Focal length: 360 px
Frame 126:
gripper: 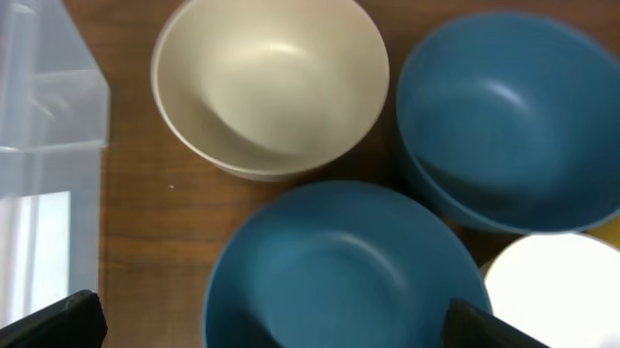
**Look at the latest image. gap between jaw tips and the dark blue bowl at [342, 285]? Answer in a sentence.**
The distance separating the dark blue bowl at [342, 285] from the fingertips is 0.186 meters.

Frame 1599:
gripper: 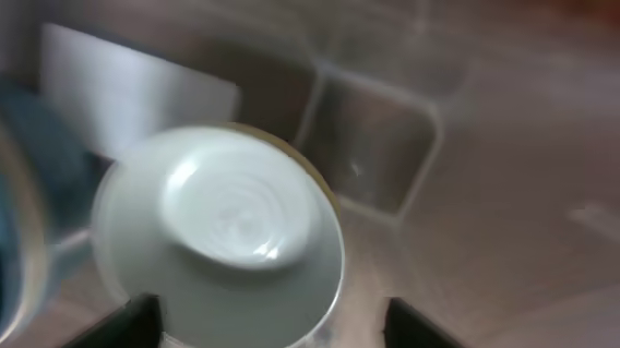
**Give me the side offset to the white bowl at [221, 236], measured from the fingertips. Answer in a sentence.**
Laterally, the white bowl at [221, 236] lies away from the gripper tips by 0.028 meters left.

